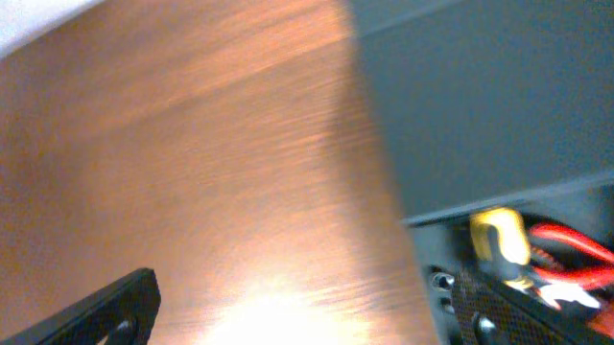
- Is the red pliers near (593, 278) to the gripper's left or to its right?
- right
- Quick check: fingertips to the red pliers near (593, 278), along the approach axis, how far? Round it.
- 11 centimeters
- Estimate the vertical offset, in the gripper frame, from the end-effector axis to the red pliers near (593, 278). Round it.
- down 11 centimeters
